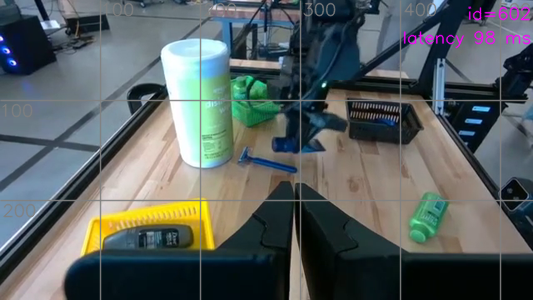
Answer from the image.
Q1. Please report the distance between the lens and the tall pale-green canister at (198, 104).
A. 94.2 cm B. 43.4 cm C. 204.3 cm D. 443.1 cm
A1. B

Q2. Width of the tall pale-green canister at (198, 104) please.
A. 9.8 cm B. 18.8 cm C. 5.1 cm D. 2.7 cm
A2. A

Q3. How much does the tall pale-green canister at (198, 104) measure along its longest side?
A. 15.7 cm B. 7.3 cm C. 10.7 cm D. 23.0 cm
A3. D

